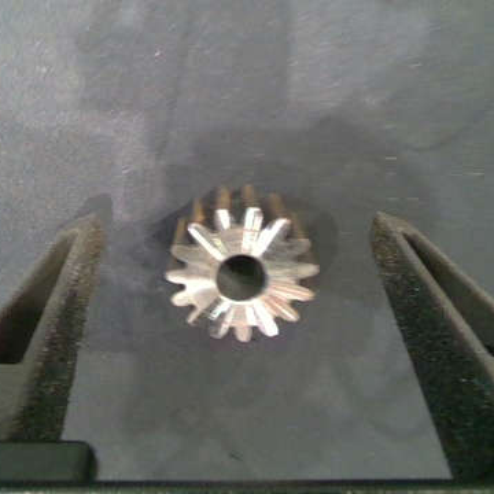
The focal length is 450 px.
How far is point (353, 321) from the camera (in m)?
0.158
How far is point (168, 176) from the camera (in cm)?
14.0
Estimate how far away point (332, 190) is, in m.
0.139
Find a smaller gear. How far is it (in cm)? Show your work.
Pixel: (239, 279)
Opposite edges: (172, 249), (308, 277)
Size in the image = √((308 - 172)² + (277 - 249)²) = 139 px
Physical size ≈ 3.8 cm
Distance = focal length · physical size / size in the image = 450 · 3.8 / 139 = 12.3 cm
